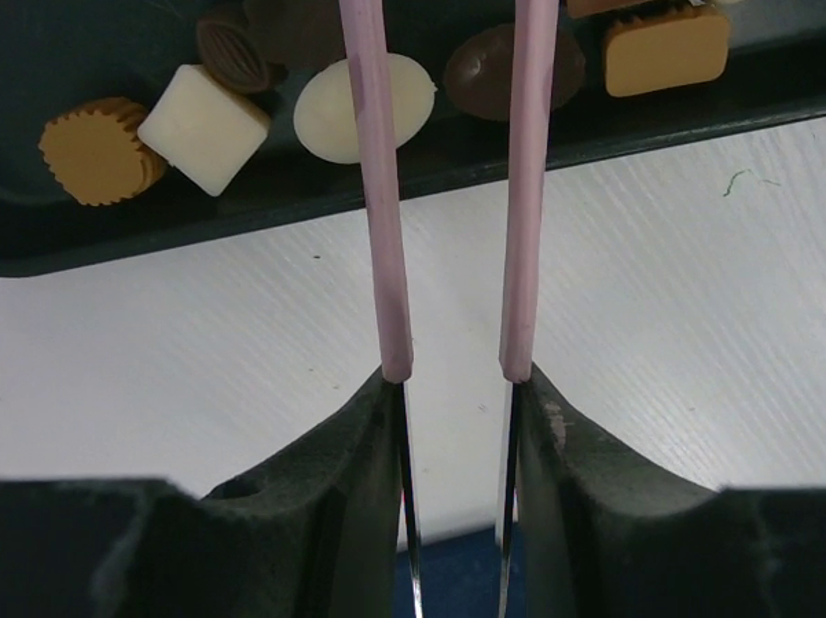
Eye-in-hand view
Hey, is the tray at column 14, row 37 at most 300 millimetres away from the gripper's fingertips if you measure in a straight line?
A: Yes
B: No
A
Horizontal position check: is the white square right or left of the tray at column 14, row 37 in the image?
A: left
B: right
B
